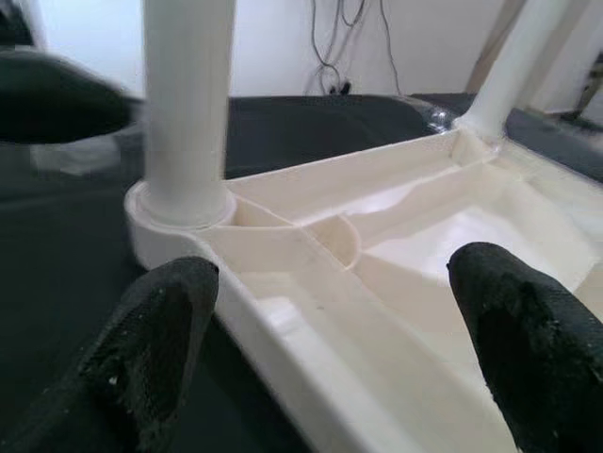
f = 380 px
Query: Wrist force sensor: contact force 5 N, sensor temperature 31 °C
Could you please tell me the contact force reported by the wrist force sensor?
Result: The wrist force sensor reports a contact force of 5 N.
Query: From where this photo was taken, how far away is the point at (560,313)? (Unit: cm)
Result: 6.4 cm.
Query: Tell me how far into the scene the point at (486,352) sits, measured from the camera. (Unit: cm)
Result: 8.3 cm.
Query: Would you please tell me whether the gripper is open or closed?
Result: The gripper is open.
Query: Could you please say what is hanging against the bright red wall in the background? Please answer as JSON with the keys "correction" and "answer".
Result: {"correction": "The wall in the background is white, not bright red.", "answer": "Thin dark cables are hanging against it."}
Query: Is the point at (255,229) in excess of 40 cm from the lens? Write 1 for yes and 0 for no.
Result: 0
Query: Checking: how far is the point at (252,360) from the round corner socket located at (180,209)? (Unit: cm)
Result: 7.8 cm.
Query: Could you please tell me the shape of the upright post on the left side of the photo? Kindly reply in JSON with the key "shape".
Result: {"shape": "cylindrical"}
